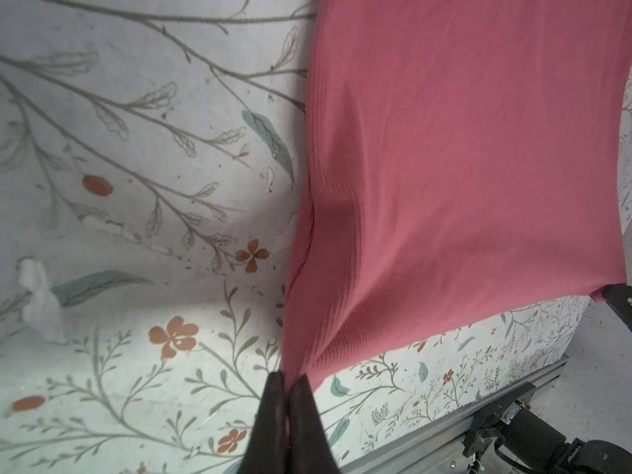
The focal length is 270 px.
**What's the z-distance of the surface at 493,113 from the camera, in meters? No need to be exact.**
0.17

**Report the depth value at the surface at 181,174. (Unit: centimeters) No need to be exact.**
9

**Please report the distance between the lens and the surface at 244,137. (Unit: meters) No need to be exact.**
0.10

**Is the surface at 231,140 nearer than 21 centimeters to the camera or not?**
Yes

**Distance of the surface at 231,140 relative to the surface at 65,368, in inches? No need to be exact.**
4

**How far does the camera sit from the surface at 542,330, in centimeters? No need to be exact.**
46

